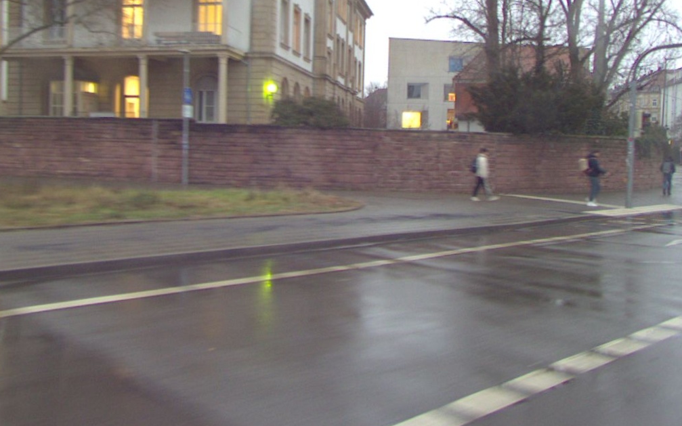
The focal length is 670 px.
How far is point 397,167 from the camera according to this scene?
82.4 ft

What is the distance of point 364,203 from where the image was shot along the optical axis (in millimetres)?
18285

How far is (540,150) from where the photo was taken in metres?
27.7

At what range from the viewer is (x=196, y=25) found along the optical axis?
3621 centimetres

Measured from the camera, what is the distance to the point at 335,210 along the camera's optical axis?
16.1 m

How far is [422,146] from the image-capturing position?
25.4 metres

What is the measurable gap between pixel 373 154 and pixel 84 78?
19208mm

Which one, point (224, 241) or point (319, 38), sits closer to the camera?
point (224, 241)

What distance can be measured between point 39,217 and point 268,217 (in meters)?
4.65

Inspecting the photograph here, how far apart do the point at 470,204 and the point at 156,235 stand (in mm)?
10997

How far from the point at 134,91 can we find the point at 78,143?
17269 mm

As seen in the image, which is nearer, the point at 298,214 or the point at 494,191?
the point at 298,214

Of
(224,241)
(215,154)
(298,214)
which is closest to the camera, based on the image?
(224,241)

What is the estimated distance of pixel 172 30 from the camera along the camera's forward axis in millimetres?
33772

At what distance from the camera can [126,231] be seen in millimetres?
11059

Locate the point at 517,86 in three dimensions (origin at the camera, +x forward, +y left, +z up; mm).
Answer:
(27176, -6961, 4853)

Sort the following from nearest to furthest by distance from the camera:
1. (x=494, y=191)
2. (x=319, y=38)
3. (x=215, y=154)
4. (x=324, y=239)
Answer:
(x=324, y=239) < (x=215, y=154) < (x=494, y=191) < (x=319, y=38)

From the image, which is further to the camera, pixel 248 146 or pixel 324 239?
pixel 248 146

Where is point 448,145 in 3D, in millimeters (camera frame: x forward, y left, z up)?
(25689, -3995, 2484)

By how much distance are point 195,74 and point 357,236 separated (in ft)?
87.3

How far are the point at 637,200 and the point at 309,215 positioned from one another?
15481mm

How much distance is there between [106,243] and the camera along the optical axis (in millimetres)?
10011

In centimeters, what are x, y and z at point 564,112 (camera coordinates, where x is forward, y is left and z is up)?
(2637, -847, 372)
